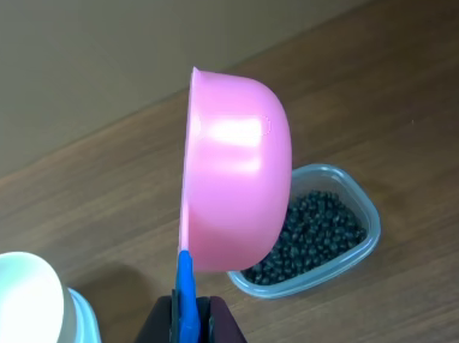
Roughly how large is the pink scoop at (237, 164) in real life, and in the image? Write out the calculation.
Actual span ≈ 5.9 cm
Edges: (229, 270), (245, 77)
Apparent span = √((245 − 229)² + (270 − 77)²) = 194 px
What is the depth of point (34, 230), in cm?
59.0
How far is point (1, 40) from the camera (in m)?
0.513
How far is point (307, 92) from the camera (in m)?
0.595
